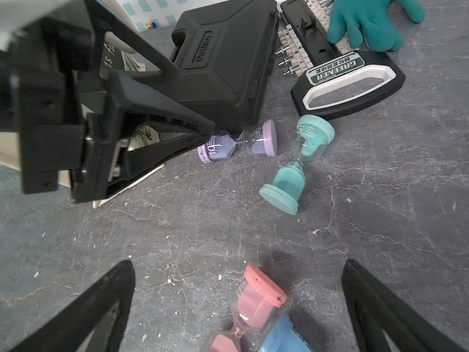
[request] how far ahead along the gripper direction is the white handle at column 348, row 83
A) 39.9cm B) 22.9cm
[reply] B) 22.9cm
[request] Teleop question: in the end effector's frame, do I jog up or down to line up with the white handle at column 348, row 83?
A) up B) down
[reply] A) up
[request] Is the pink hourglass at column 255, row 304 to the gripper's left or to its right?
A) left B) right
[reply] B) right
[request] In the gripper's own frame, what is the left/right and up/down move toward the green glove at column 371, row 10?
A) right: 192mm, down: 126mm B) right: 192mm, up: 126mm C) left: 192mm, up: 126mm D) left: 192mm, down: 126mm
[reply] B) right: 192mm, up: 126mm
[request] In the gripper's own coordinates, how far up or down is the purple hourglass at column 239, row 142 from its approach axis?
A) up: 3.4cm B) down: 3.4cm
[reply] B) down: 3.4cm
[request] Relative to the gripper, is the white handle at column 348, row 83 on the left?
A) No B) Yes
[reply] A) No
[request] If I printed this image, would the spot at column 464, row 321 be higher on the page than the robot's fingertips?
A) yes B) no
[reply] B) no
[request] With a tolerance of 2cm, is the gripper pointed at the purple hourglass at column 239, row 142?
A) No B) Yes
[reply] A) No
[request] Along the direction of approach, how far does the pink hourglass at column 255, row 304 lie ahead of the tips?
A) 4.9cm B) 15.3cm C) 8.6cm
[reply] A) 4.9cm
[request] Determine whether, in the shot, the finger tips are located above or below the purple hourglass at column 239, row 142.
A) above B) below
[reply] B) below
